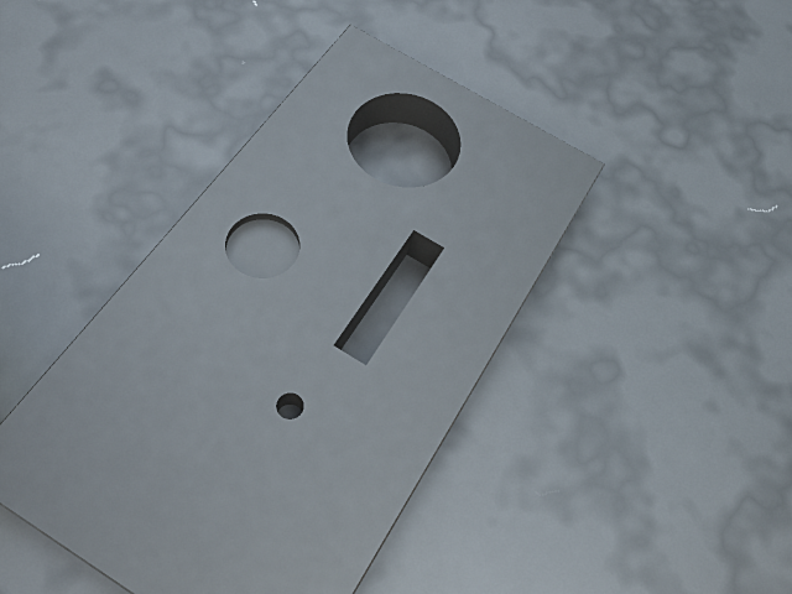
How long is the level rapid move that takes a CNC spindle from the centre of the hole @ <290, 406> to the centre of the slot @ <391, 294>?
46 millimetres.
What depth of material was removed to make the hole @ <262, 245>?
4 millimetres.
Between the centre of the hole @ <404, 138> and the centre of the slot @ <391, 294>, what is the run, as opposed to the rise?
58 millimetres.
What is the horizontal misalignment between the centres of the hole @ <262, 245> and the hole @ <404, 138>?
62 millimetres.
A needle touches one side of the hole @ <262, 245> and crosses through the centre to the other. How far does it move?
23 millimetres.
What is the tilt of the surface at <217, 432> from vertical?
90 deg.
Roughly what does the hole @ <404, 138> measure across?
38 millimetres.
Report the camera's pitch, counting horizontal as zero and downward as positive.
64 deg.
